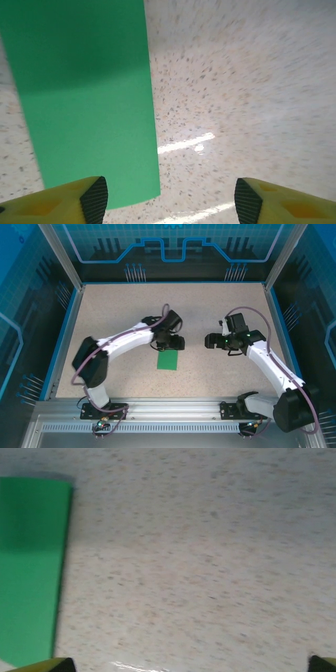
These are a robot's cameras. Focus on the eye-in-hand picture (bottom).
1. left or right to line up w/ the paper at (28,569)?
Left
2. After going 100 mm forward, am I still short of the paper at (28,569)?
Yes
